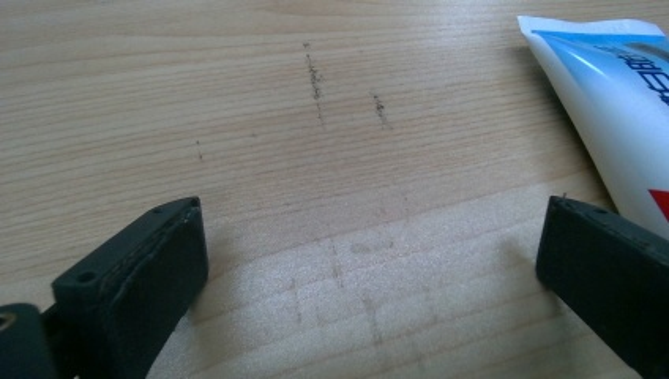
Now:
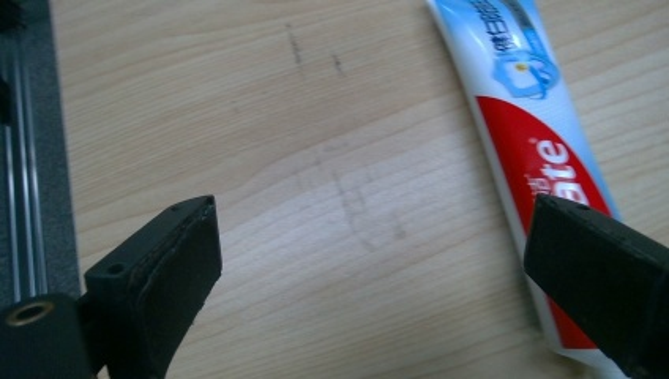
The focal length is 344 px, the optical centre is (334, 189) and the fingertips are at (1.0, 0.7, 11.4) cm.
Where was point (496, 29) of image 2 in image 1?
[660, 84]
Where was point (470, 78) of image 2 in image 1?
[633, 156]
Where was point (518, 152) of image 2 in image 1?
out of view
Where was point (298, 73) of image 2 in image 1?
[315, 113]
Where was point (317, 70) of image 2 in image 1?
[346, 113]
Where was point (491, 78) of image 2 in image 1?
out of view
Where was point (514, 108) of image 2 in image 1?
out of view
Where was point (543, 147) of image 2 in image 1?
out of view
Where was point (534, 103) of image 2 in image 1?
out of view
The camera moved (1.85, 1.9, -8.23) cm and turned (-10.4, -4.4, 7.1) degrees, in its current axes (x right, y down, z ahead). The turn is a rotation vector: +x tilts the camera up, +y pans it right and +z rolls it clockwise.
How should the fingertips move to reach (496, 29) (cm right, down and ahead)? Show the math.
In image 1: (660, 84)
Lens distortion: small
Without the rotation = (660, 84) rotated by (10.4, 4.4, -7.1) degrees = (726, -52)
Disparity in x = 726 - 496 = 230 px
Pixels from centre = 726 - 334 = 392 px
Depth = (focal length * move right - pixels from centre * move ahead) / disparity = (344 * 1.85 - 392 * (-8.23)) / 230 = (636.4 - (-3226.16)) / 230 = 3862.56 / 230 = 16.8 cm
Right of the camera = (x - centre x) * depth / focal length = (496 - 334) * 16.8 / 344 = 7.9 cm
Down from the camera = (y - centre y) * depth / focal length = (29 - 189) * 16.8 / 344 = -7.8 cm
Offset = (right, down, depth) - fingertips = (7.9, -7.8, 16.8) - (1.0, 0.7, 11.4) = (6.9, -8.5, 5.4) cm
Would the fingertips close on that exact spot? no
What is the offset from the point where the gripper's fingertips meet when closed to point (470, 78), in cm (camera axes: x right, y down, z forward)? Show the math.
In image 1: (633, 156)
Lens distortion: small
Without the rotation = (633, 156) rotated by (10.4, 4.4, -7.1) degrees = (687, 42)
Disparity in x = 687 - 470 = 217 px
Pixels from centre = 687 - 334 = 353 px
Depth = (focal length * move right - pixels from centre * move ahead) / disparity = (344 * 1.85 - 353 * (-8.23)) / 217 = (636.4 - (-2905.19)) / 217 = 3541.59 / 217 = 16.3 cm
Right of the camera = (x - centre x) * depth / focal length = (470 - 334) * 16.3 / 344 = 6.4 cm
Down from the camera = (y - centre y) * depth / focal length = (78 - 189) * 16.3 / 344 = -5.3 cm
Offset = (right, down, depth) - fingertips = (6.4, -5.3, 16.3) - (1.0, 0.7, 11.4) = (5.4, -6.0, 4.9) cm
Would the fingertips close on that exact spot? no
